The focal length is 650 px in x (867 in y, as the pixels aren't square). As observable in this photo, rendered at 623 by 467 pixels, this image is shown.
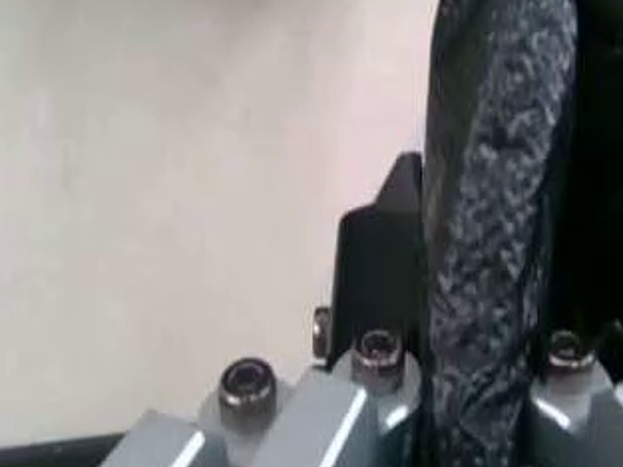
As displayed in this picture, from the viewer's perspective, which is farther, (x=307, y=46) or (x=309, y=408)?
(x=307, y=46)

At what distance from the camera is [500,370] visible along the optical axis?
0.084 metres

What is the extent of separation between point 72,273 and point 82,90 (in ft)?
0.362

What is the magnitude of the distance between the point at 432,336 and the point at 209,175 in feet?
1.394

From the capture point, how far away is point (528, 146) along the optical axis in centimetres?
8.6

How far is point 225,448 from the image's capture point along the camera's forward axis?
3.38 inches

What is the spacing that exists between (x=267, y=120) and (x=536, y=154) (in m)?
0.419

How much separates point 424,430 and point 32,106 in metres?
0.408

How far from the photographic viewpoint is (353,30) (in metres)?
0.488

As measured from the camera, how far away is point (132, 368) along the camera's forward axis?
1.806 ft

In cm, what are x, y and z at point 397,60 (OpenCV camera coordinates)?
(7.0, -10.4, 51.0)

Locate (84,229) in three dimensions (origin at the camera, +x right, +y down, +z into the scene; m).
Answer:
(-0.162, -0.003, 0.485)

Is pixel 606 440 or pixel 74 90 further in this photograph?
pixel 74 90

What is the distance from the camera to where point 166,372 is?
1.851 ft

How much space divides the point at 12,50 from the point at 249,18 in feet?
0.494

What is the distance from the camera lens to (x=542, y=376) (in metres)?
0.088

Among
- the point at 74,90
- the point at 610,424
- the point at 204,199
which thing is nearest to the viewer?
the point at 610,424

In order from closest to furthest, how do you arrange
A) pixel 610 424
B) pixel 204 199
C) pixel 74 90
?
pixel 610 424 → pixel 74 90 → pixel 204 199

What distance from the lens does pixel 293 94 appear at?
0.495 metres

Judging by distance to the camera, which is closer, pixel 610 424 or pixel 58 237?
pixel 610 424

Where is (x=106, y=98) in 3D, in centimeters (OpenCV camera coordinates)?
(-13.7, -6.9, 45.0)

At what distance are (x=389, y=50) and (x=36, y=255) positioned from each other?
0.929 ft

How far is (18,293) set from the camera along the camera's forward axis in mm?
488
